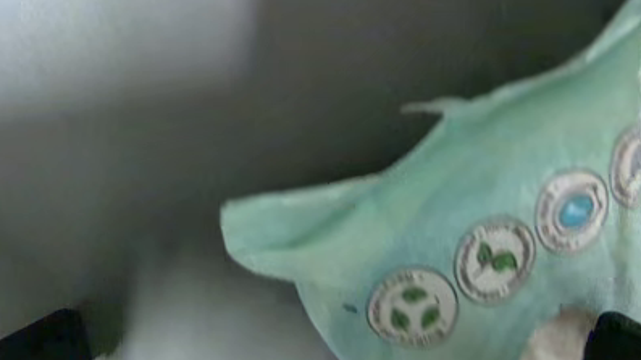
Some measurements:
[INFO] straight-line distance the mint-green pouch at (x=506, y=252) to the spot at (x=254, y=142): 4.8 centimeters.
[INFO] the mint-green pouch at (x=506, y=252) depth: 8.5 centimeters.
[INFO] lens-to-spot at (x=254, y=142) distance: 9.8 centimeters.
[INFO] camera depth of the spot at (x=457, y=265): 8.4 centimeters.
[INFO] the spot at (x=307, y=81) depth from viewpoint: 9.7 centimeters.
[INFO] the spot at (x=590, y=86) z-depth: 8.5 centimeters.
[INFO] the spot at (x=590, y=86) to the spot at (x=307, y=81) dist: 4.9 centimeters.
